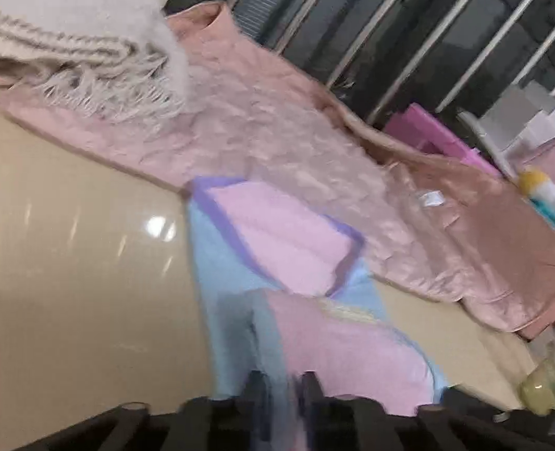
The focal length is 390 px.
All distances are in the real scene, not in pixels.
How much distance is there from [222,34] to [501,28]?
2.107 ft

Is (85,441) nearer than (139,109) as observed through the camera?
Yes

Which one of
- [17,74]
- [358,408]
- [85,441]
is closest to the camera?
[85,441]

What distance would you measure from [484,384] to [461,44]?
30.94 inches

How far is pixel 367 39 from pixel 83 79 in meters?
0.631

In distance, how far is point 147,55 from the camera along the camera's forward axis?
13.20 inches

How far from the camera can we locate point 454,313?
0.400m

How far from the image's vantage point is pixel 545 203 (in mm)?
530

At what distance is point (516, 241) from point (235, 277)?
0.467 m

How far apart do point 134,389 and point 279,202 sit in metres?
0.207

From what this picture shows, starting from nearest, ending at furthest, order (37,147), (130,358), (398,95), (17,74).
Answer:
(130,358)
(37,147)
(17,74)
(398,95)

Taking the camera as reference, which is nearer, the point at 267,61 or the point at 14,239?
the point at 14,239

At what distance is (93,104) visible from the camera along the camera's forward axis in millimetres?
302

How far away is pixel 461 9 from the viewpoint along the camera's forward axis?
70.6 centimetres

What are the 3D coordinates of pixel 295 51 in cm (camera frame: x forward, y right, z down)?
(77.7, 3.6, -37.5)

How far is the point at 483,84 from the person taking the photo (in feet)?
2.757

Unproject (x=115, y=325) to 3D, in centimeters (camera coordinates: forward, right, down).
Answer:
(17.8, -8.1, 4.8)

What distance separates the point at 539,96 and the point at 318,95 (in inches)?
21.16

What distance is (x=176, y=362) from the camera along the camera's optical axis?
181 millimetres

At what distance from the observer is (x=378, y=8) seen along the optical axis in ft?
2.306

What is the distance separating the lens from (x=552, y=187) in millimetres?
531

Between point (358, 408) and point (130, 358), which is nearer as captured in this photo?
point (358, 408)

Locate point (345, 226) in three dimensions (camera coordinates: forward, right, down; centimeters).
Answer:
(36.1, 6.4, 0.1)
